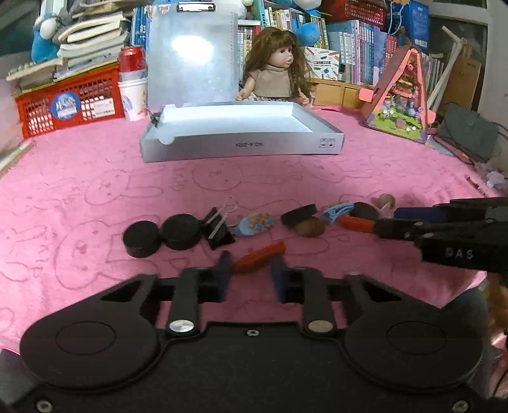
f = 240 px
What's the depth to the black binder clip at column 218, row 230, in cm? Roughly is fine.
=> About 19 cm.
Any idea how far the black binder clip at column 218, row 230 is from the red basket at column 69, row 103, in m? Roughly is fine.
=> About 0.61 m.
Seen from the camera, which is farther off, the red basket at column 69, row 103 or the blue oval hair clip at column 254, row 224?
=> The red basket.
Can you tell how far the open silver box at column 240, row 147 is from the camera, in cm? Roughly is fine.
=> About 32 cm.
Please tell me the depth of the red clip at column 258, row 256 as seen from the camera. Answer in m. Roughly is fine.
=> About 0.17 m.
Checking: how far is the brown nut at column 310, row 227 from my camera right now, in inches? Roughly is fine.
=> About 8 in.
